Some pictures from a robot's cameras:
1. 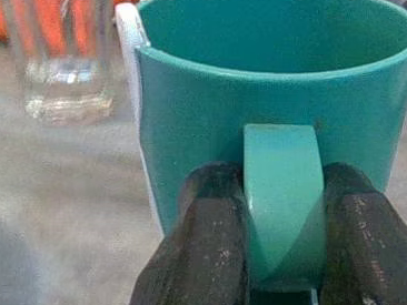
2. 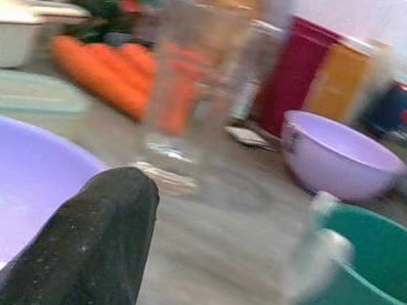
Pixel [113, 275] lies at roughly 0.07 m from the camera.
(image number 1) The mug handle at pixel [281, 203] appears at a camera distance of 0.08 m.
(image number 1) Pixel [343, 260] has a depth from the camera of 0.06 m.
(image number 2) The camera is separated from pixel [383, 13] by 0.62 m.
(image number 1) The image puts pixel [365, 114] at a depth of 0.09 m.
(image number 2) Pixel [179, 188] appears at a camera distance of 0.36 m.
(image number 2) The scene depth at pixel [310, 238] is 0.18 m.
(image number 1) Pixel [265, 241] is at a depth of 0.07 m.
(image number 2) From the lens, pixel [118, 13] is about 0.62 m away.
